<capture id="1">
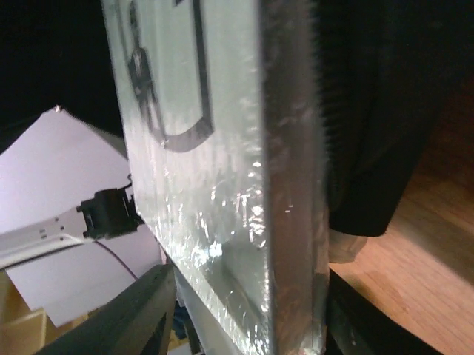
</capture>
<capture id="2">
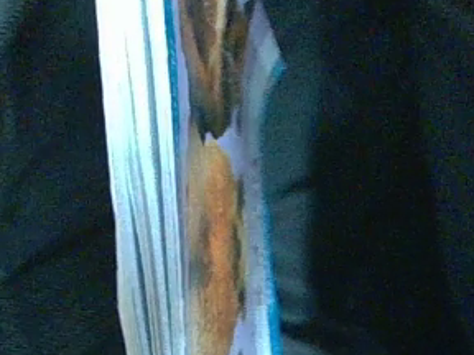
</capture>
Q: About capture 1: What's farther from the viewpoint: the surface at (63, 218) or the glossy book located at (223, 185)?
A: surface at (63, 218)
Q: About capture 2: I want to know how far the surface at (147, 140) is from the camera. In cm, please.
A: 8.1
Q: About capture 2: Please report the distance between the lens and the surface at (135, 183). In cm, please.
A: 8.3
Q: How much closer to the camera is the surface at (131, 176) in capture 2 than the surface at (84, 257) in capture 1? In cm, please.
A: 86.2
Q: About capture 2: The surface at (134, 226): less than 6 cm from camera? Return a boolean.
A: False
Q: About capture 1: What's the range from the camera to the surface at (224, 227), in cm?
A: 8.0
